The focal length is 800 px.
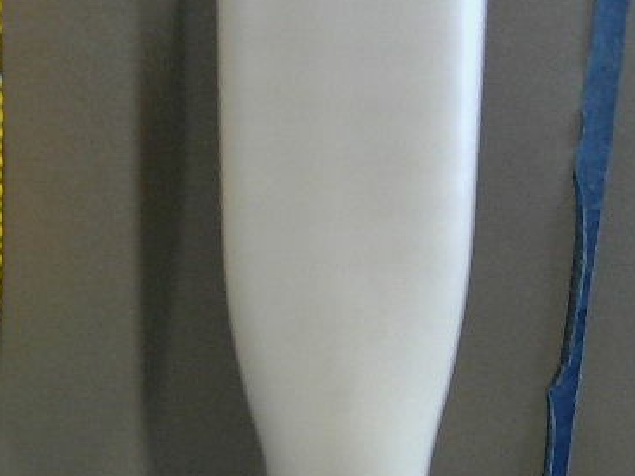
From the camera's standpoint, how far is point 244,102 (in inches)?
5.72

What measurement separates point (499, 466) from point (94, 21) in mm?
176

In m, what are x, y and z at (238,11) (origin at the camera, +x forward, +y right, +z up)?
(0.145, -0.014, 0.040)

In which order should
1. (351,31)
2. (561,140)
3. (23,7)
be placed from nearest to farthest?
1. (351,31)
2. (23,7)
3. (561,140)

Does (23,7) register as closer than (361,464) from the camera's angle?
No

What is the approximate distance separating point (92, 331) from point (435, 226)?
121mm

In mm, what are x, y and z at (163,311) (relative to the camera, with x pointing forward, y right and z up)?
(227, -45, -21)

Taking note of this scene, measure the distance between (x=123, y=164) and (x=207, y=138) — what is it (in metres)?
0.024

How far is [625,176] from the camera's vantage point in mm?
235

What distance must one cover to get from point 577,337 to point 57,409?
0.511ft

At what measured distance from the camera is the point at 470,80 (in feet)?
0.484

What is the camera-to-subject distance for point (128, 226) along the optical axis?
0.222 metres

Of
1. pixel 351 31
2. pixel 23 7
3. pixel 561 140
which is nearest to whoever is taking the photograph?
pixel 351 31

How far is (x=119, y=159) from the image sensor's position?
0.219 metres

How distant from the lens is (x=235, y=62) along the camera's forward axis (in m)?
0.146

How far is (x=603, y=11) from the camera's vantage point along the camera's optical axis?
227mm

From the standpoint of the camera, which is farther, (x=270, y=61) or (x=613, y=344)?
(x=613, y=344)

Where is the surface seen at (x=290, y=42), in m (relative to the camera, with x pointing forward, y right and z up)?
(0.141, -0.005, 0.034)

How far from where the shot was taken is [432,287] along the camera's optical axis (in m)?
0.146

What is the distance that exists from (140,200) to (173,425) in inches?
2.66

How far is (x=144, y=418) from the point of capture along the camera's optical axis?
0.760 feet
